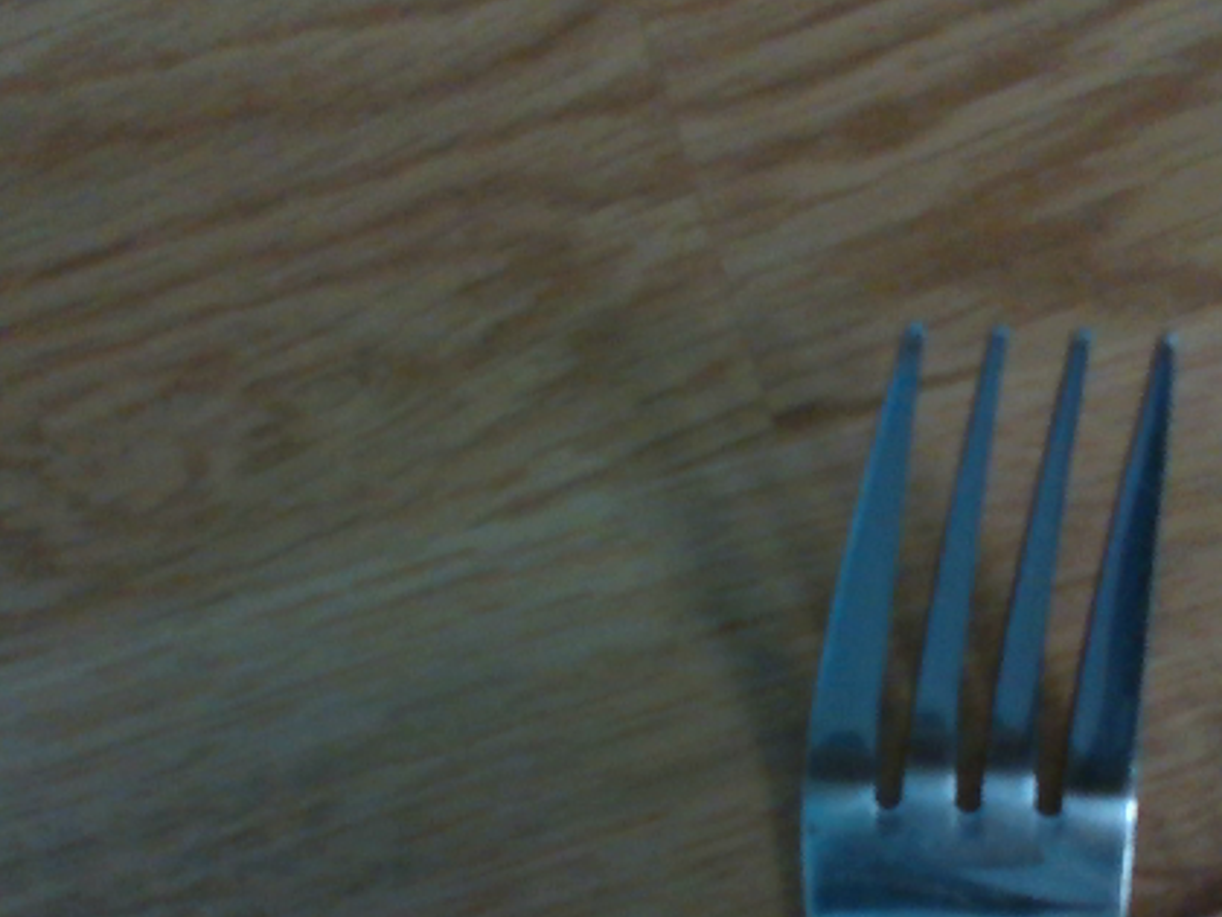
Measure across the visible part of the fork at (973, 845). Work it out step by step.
Physical size ~ 2.7 cm
Endpoints: (805, 831), (1130, 859)
Apparent size = sqrt((1130 - 805)**2 + (859 - 831)**2) = 326 px
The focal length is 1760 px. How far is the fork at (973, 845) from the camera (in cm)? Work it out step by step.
Distance = focal length * physical size / apparent size = 1760 * 2.7 / 326 = 14.6 cm
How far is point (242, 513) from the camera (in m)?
0.151
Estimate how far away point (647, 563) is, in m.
0.150
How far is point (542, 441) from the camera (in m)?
0.152
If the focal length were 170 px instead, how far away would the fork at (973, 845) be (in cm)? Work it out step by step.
Distance = focal length * physical size / apparent size = 170 * 2.7 / 326 = 1.4 cm
